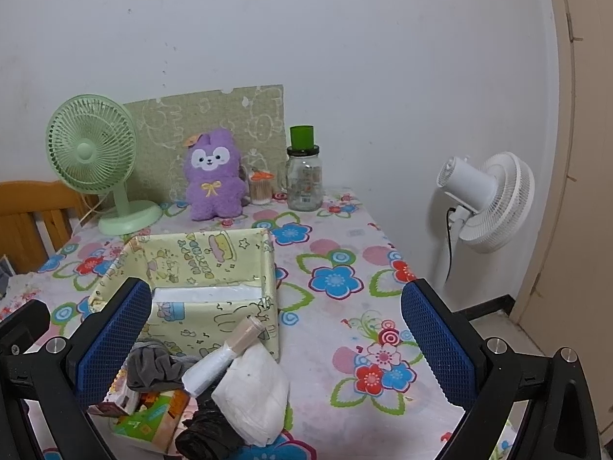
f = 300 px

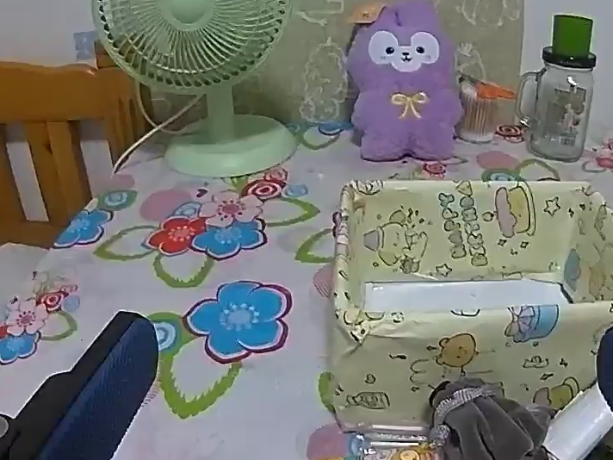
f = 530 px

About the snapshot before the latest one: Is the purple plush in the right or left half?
left
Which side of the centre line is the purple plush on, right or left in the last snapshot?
right
